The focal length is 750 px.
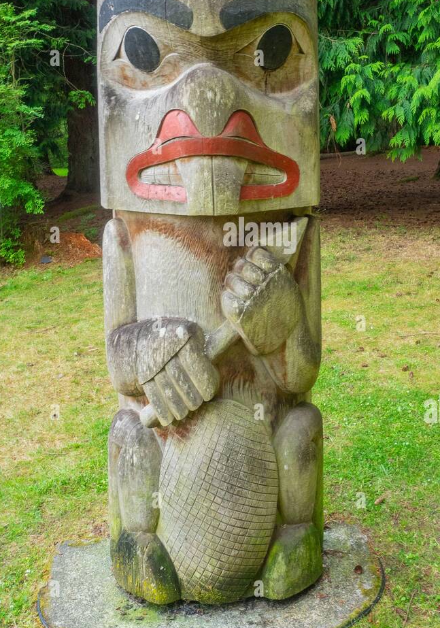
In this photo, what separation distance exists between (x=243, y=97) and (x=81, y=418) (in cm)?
416

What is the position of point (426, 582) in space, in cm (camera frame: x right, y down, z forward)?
(115, 148, 422)

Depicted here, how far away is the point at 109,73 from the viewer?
347 centimetres

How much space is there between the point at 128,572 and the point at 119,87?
7.69 feet

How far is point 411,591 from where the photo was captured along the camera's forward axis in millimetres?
4122

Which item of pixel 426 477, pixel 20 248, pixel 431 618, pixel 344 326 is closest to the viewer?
pixel 431 618

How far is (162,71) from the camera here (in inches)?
132

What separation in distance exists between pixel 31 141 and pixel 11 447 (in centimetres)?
612

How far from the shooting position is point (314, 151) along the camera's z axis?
3.54m

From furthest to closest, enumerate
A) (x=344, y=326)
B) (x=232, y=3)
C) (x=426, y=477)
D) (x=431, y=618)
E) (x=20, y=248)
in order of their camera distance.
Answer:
(x=20, y=248) > (x=344, y=326) > (x=426, y=477) > (x=431, y=618) > (x=232, y=3)

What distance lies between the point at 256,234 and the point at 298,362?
2.16 ft

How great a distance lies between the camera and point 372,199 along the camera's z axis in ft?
51.3

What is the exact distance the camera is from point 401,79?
429 inches

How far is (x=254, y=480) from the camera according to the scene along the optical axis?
3.65 metres

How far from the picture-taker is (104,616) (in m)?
3.88

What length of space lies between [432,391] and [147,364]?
12.8ft

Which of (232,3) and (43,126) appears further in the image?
(43,126)

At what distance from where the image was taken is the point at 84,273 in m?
11.4

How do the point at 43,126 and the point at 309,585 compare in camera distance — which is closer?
the point at 309,585

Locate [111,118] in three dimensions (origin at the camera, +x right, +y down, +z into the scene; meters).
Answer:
(-0.50, -0.90, 3.45)

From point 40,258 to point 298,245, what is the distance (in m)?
9.15

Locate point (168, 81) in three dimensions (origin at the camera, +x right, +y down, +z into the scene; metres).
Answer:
(-0.24, -1.05, 3.38)

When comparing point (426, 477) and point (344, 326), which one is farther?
point (344, 326)
